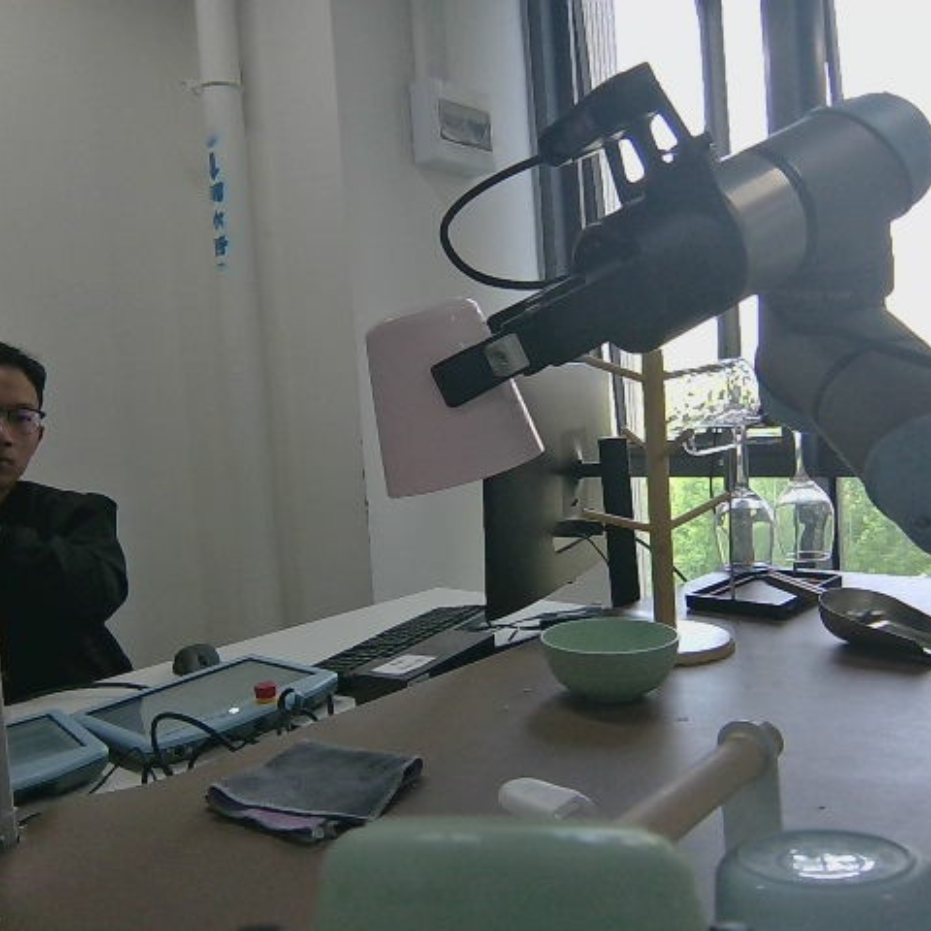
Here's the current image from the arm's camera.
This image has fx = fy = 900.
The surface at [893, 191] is 38.5 cm above the table.
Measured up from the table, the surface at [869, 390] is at 27.9 cm.
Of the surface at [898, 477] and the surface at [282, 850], the surface at [898, 477] is higher.
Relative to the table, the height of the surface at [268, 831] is 0.0 cm.
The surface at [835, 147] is 40.7 cm above the table.
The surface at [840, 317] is 32.1 cm above the table.
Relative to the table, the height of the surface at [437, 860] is 21.6 cm.
